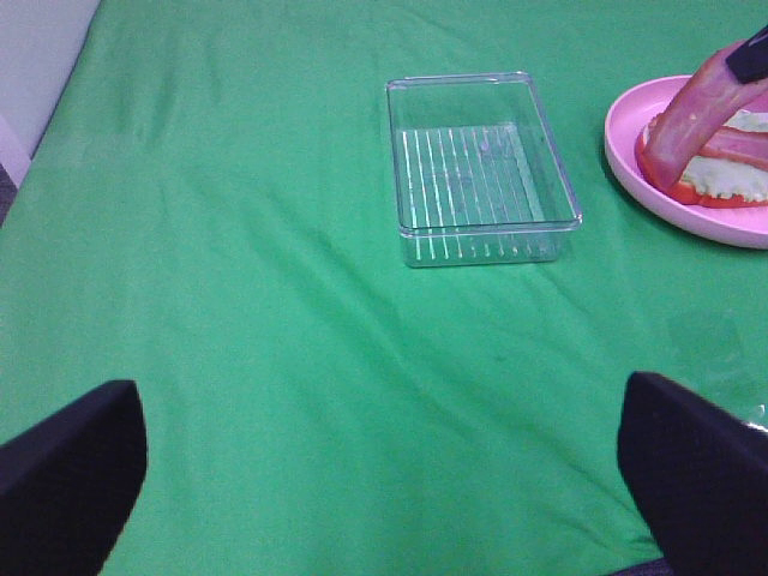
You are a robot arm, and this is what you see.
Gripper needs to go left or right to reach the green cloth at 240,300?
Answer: left
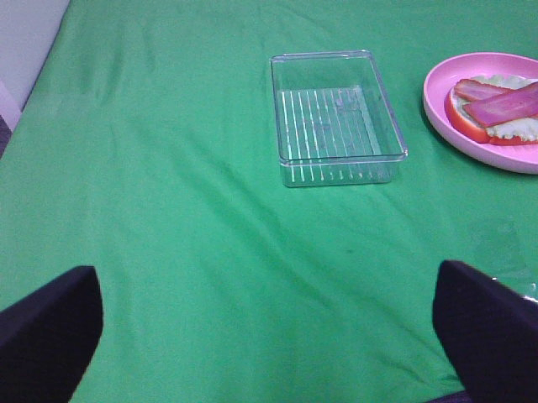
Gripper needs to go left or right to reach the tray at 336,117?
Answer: right
